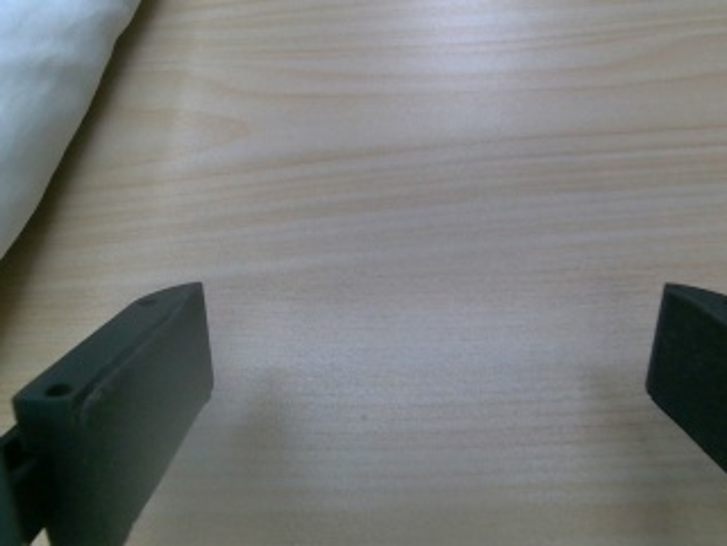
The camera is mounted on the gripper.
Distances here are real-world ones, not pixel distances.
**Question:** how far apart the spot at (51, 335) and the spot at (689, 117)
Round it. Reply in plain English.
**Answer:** roughly 7 in

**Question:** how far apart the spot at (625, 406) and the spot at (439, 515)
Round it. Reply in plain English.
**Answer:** roughly 2 in

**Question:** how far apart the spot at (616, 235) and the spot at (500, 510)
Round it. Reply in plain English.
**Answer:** roughly 3 in

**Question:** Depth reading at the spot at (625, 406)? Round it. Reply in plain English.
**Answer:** 4 in.

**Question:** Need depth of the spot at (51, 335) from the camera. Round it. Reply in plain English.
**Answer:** It's roughly 5 in from the lens.

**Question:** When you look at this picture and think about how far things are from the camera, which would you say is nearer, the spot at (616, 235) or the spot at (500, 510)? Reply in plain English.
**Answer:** The spot at (500, 510), by the look of it.

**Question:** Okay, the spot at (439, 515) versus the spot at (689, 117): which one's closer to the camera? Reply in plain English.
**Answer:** The spot at (439, 515) is closer to the camera.

